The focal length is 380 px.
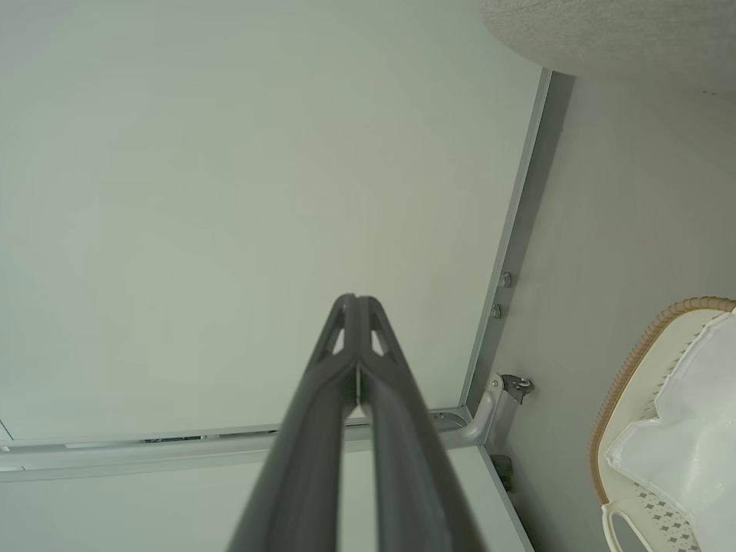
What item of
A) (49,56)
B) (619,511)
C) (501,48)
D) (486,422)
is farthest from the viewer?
(486,422)

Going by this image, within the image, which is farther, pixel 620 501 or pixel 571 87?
pixel 571 87

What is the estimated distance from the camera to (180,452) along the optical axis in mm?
851

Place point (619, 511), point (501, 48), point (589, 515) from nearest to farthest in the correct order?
point (619, 511) → point (501, 48) → point (589, 515)

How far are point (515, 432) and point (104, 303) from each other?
0.925 metres

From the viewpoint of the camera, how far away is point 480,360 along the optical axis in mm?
1015

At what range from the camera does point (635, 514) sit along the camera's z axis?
0.429m

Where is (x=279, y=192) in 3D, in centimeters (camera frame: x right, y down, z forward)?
(-15.6, -14.6, 65.3)

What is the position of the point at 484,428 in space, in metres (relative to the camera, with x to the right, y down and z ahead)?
(0.265, 0.350, 0.876)

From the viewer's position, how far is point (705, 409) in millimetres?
405

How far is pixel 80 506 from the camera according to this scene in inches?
28.77

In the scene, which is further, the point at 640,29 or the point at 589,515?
the point at 589,515

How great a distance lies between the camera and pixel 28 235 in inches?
23.35

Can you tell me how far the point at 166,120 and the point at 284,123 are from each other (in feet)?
0.596

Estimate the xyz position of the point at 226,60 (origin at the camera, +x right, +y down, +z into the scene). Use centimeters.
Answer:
(-20.9, -32.0, 53.9)

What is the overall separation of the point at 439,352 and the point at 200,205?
2.038 ft

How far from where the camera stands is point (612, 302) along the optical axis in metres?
0.605

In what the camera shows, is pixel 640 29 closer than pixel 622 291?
Yes

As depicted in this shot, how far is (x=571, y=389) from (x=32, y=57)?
1009 mm

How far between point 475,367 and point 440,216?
483 mm

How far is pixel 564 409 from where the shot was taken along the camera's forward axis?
0.719 metres

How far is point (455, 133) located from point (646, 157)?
0.278 meters

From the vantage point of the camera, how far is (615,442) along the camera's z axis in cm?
44.9
